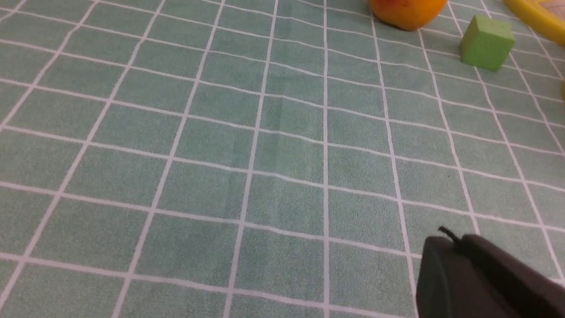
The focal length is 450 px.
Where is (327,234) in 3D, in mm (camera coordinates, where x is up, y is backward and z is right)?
(-43, -259, 26)

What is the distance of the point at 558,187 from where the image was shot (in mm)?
339

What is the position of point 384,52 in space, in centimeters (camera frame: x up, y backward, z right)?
(9.8, -42.3, 9.4)

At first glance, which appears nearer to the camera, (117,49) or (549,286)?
(549,286)

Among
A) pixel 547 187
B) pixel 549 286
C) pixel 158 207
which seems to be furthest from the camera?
pixel 547 187

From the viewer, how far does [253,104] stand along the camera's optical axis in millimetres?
326

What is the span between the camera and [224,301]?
0.216m

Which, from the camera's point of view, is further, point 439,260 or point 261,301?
point 261,301

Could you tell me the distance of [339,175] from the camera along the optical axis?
0.966ft

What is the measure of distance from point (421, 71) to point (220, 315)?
295mm

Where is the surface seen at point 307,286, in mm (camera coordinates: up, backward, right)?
(-65, -232, 13)

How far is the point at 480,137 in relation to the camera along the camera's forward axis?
0.362 metres

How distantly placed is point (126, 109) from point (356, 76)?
0.190 meters

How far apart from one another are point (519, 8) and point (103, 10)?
1.492 ft

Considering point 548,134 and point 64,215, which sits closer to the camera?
point 64,215

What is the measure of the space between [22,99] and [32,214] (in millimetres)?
91

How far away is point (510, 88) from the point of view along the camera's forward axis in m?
0.428

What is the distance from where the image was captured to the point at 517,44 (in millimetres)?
494

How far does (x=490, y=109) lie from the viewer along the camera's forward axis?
0.396 meters

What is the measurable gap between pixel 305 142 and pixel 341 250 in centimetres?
8.6

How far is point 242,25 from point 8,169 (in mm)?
230

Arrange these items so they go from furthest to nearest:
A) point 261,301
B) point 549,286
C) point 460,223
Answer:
point 460,223 > point 261,301 > point 549,286

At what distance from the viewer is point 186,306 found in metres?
0.210
